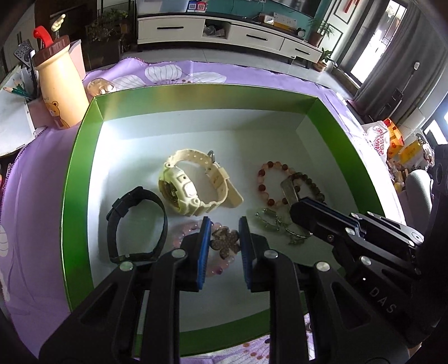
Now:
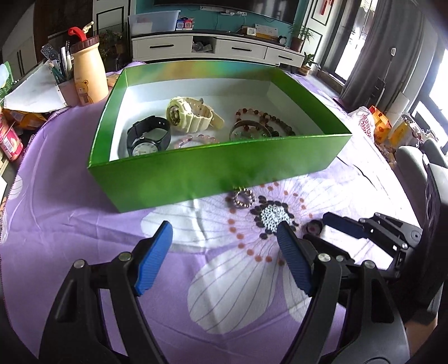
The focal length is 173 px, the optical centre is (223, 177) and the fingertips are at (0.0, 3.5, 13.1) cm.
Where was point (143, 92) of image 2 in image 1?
[127, 127]
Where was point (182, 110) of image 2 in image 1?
[183, 197]
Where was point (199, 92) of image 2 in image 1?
[208, 126]
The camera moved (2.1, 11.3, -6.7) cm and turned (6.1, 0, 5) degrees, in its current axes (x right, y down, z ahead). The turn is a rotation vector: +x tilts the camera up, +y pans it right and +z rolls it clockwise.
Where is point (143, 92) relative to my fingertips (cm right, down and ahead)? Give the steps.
In image 1: (127, 127)
Lens distortion: too large to triangulate
Depth by eye ≈ 24.0 cm
Right of the camera ≈ -13.5 cm
Down from the camera ≈ -14.1 cm
From the fingertips = (right, down, depth) − fingertips = (-13.5, -14.1, 24.0) − (0.0, 3.5, 13.1) = (-13.5, -17.6, 10.9) cm
Between the fingers? no
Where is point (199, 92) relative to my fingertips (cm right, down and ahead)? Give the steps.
In image 1: (208, 126)
Lens distortion: too large to triangulate
Depth by eye ≈ 27.9 cm
Right of the camera ≈ -4.4 cm
Down from the camera ≈ -15.1 cm
From the fingertips = (right, down, depth) − fingertips = (-4.4, -15.1, 27.9) − (0.0, 3.5, 13.1) = (-4.4, -18.6, 14.8) cm
Between the fingers? no
